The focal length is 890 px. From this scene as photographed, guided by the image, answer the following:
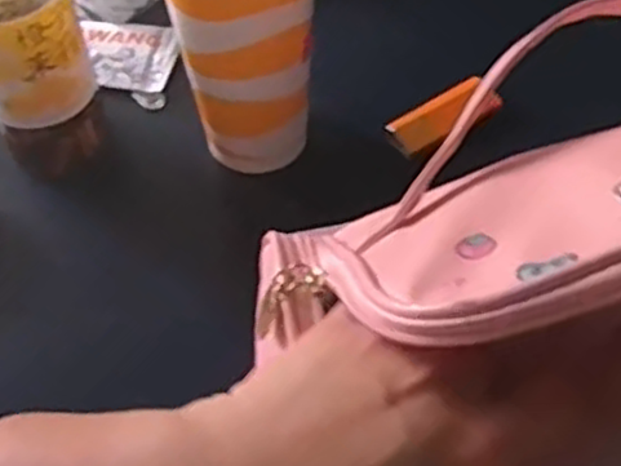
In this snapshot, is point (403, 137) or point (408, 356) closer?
point (408, 356)

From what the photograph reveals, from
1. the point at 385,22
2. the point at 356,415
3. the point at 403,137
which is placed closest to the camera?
the point at 356,415

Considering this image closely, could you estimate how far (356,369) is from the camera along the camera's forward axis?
26.9 cm

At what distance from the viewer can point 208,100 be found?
50.2 centimetres

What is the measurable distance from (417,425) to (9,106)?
1.085 ft

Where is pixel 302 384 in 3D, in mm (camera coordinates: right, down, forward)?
(-2, 46, 269)

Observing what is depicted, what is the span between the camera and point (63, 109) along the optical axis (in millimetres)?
500

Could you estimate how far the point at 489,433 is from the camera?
25.8 cm

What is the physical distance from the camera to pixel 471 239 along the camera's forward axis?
0.901 ft

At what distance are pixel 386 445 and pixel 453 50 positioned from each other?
543 mm

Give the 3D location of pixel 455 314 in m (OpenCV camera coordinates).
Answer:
(0.038, 0.022, 0.237)

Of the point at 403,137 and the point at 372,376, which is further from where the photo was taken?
the point at 403,137

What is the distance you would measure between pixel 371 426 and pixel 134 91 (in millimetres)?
375

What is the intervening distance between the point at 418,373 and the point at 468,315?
0.037 m

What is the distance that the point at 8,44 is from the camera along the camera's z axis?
45.1cm

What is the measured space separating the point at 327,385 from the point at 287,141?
0.284 metres

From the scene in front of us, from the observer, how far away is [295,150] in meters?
0.542

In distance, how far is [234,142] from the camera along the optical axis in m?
0.534

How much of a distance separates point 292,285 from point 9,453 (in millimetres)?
111

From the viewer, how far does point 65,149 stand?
521 millimetres

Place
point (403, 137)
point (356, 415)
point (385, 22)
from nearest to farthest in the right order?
point (356, 415) < point (403, 137) < point (385, 22)

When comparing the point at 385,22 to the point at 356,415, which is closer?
the point at 356,415

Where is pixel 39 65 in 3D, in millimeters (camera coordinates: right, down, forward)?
(-144, -89, 470)
